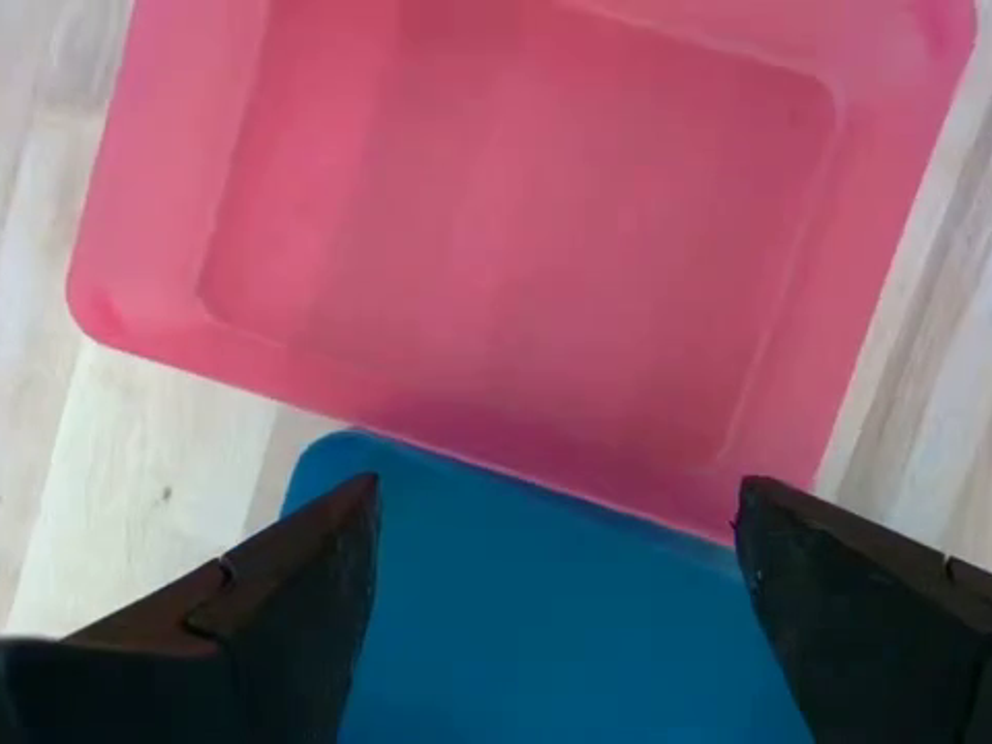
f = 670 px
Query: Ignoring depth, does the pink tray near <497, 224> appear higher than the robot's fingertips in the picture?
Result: yes
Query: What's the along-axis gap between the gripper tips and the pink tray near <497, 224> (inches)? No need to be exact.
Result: 7in
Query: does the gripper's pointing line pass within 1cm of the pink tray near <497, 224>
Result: no
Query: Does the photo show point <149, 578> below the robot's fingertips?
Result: yes
